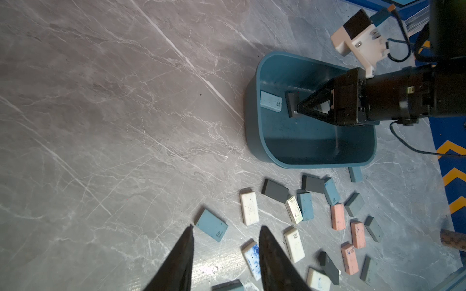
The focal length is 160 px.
To list the blue eraser located at (211, 226) after the grey eraser located at (291, 104) when naming things across the image from one edge to the other, which edge, left or right, do you begin at?
(A) left
(B) right
Answer: B
If a visual-servo error is the blue eraser located at (211, 226)'s pixel position minus the grey eraser located at (291, 104)'s, does the x part of that error point left or right?
(A) right
(B) left
Answer: B
